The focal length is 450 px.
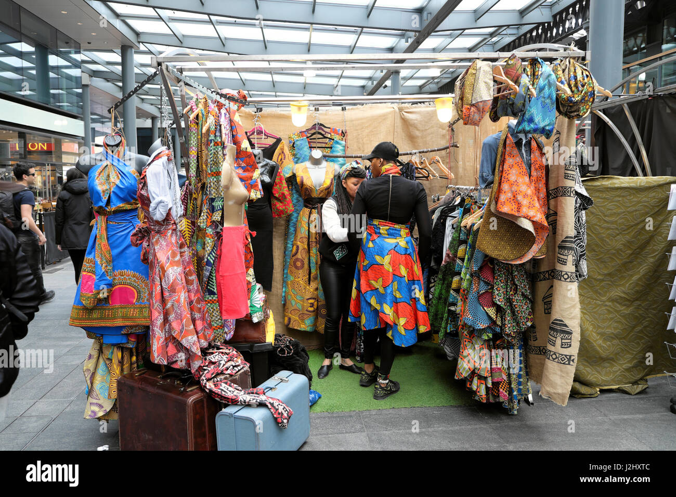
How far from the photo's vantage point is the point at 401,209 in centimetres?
320

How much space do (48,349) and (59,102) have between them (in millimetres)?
8026

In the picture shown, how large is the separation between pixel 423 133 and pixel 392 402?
9.06 ft

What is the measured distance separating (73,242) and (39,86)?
631 centimetres

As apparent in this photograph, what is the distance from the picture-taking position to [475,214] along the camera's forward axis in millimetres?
3010

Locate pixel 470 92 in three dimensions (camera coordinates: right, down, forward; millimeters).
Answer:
(759, -893, 2568)

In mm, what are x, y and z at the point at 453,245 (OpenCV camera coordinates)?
(865, -25, 3348)

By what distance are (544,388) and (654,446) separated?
2.23 ft

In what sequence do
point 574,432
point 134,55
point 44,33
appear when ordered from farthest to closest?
point 134,55 → point 44,33 → point 574,432

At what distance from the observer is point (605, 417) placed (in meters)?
2.98

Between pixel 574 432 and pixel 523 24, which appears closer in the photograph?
pixel 574 432

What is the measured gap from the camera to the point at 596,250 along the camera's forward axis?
336 centimetres

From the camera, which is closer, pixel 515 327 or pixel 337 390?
pixel 515 327

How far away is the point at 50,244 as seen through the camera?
9.30 metres

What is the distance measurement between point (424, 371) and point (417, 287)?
0.96 m

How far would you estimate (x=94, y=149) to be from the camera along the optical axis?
1010 centimetres

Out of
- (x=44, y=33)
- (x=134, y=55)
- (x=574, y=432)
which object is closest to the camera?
(x=574, y=432)

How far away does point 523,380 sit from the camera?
2.95 meters

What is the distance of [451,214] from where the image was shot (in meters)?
3.57

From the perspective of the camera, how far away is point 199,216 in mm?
2691

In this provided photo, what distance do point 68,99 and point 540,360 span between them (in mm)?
11652

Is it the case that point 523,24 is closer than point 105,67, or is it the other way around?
point 523,24

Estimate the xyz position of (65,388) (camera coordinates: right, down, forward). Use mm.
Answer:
(-2123, 1093, 3494)
